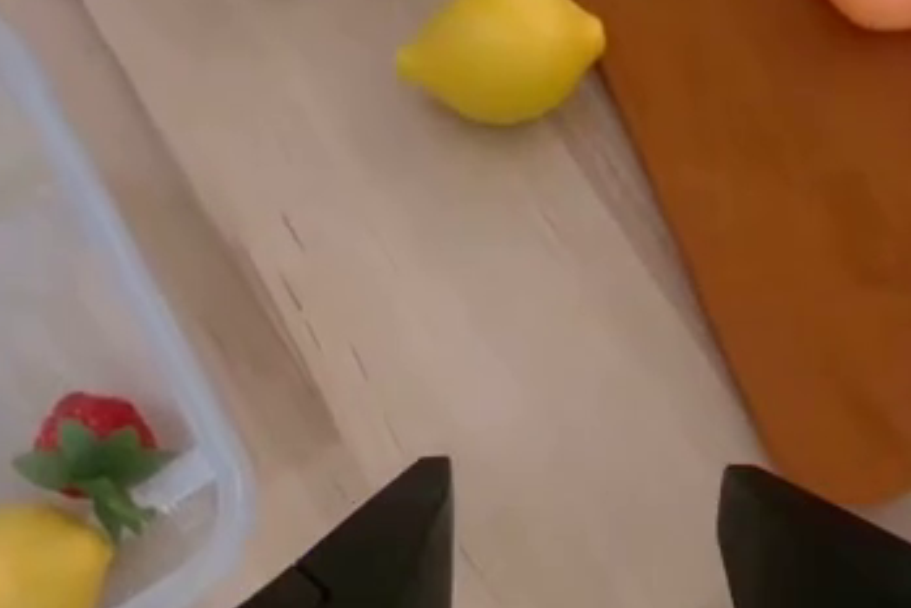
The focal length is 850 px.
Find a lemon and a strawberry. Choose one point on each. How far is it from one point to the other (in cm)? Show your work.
Lemon: at (505, 50), depth ≈ 24.8 cm
Strawberry: at (97, 452), depth ≈ 24.0 cm
Difference in the image plane ≈ 16.4 cm
Depth difference = 24.8 − 24.0 = 0.8 cm
Distance = √(difference in the image plane² + depth difference²) = √(16.4² + 0.8²) = 16.4 cm
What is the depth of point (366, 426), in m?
0.270
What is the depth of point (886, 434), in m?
0.260
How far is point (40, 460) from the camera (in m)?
0.236
